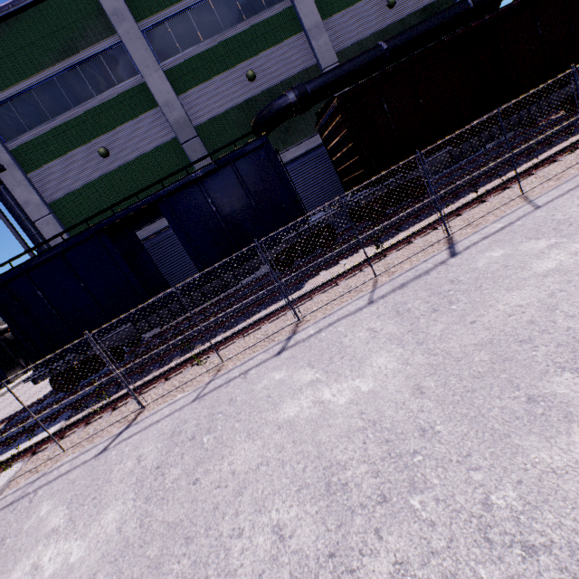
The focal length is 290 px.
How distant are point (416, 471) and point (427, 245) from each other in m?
5.49

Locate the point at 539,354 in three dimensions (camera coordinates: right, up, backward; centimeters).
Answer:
(286, -74, -331)

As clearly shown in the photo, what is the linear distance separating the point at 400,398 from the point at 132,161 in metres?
15.9

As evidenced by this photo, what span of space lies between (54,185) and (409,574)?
60.3 ft

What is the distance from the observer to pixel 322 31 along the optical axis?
1423 centimetres

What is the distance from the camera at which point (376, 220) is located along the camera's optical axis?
11094mm

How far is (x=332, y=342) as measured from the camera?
5.46m

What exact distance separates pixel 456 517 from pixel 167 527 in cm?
342

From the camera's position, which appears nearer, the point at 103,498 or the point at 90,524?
the point at 90,524

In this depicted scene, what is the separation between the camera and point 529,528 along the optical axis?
207 cm

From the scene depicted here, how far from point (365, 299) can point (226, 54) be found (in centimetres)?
1468

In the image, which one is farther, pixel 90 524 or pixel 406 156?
pixel 406 156

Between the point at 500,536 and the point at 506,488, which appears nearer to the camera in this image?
the point at 500,536

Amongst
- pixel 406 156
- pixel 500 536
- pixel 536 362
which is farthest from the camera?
pixel 406 156

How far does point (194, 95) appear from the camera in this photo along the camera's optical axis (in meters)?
14.1

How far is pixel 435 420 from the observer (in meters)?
3.21

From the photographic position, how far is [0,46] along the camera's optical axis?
12.6m

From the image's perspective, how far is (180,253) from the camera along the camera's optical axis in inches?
614

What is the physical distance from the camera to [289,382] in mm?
4945

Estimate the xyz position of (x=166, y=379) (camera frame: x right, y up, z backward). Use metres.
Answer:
(-3.21, -2.34, -7.52)

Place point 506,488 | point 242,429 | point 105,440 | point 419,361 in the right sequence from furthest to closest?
point 105,440 → point 242,429 → point 419,361 → point 506,488

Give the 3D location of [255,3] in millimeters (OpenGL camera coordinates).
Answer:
(-1626, 13723, -13875)

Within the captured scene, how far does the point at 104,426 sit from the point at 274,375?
4581 mm
